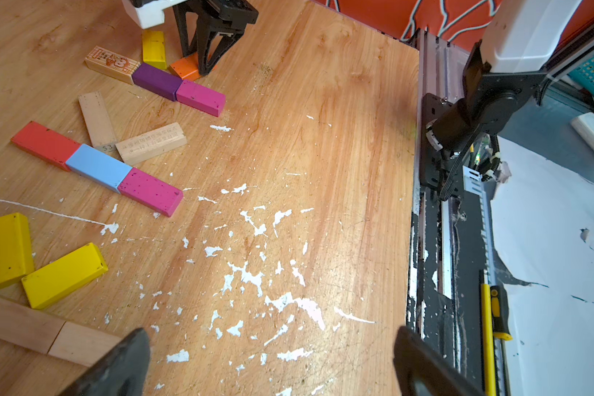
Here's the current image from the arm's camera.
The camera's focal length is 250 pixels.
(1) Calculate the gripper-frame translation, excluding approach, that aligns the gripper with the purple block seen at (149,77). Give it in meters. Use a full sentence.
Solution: Pointing the fingers straight at the purple block seen at (149,77) calls for a shift of 0.164m left and 0.077m up.
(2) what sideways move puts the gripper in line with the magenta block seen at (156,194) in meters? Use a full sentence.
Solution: The left/right displacement of the magenta block seen at (156,194) relative to the tool tip is 0.126m left.
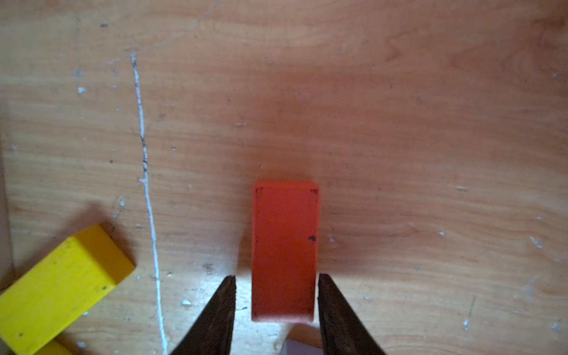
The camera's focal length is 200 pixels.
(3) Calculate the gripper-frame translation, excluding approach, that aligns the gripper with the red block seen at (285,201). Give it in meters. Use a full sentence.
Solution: Pointing the fingers straight at the red block seen at (285,201) calls for a shift of 0.002m right and 0.039m up.
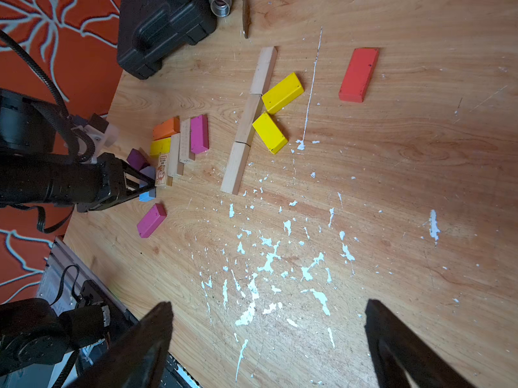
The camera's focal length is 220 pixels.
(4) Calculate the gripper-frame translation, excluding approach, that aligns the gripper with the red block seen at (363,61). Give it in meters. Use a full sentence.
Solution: Pointing the fingers straight at the red block seen at (363,61) calls for a shift of 0.117m right and 0.100m up.
